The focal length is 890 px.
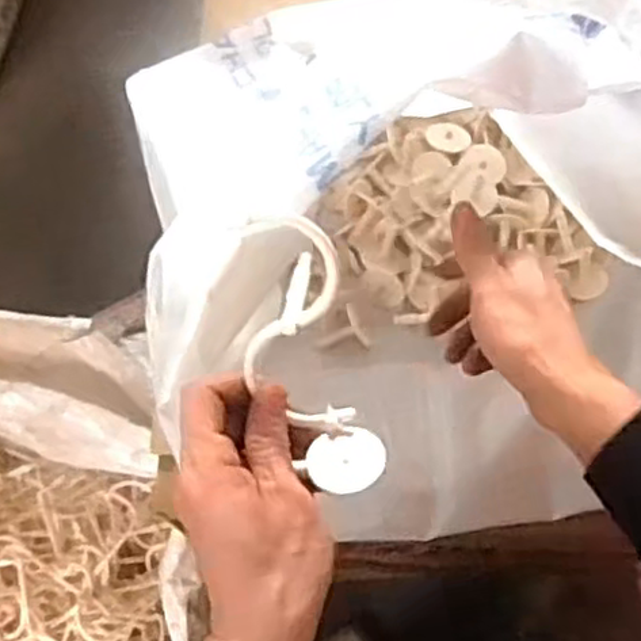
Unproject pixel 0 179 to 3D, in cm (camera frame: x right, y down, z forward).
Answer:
(-63.6, -28.1, 182.1)

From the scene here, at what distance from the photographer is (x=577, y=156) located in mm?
584

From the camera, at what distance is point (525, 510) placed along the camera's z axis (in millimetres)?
642

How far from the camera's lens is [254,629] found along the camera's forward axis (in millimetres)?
374

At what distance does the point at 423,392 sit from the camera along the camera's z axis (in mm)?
662

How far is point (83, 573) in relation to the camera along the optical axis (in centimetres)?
118.9

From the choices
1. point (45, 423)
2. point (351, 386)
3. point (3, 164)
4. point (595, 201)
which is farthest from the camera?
point (3, 164)

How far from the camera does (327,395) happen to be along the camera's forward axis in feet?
2.19

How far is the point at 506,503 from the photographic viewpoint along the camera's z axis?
64.1 centimetres

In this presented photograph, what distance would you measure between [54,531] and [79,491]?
0.198ft

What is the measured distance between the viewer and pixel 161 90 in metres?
0.73

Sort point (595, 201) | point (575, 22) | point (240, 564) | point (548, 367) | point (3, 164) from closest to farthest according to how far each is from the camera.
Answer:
point (240, 564) < point (548, 367) < point (575, 22) < point (595, 201) < point (3, 164)

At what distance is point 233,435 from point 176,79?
40.5cm

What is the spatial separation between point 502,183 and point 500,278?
0.29 meters

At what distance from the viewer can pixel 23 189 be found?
72.73 inches

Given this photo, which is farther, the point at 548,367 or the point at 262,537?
the point at 548,367

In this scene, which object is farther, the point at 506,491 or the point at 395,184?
the point at 395,184

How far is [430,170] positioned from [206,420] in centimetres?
38.5

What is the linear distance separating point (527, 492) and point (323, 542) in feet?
0.96

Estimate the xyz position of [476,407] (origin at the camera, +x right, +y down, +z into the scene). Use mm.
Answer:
(115, 64, 653)

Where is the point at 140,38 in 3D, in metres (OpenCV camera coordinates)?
(-0.358, -0.561, 1.803)

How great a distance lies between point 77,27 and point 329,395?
1.35 meters

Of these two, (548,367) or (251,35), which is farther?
(251,35)
